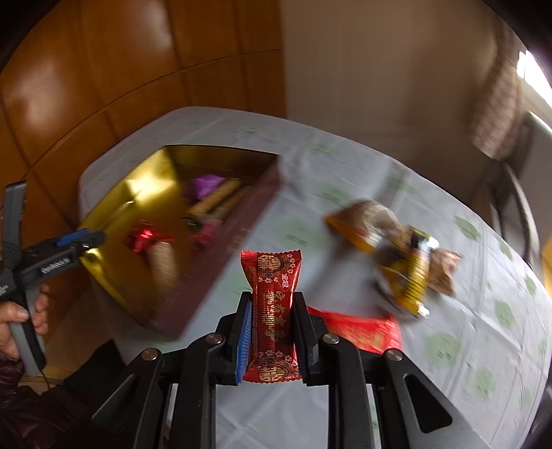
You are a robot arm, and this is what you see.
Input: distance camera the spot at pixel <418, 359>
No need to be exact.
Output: 160 mm
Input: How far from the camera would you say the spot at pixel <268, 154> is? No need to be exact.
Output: 294 mm
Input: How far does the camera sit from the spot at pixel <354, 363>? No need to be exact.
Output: 63 mm
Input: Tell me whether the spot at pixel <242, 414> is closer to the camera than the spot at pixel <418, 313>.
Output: Yep
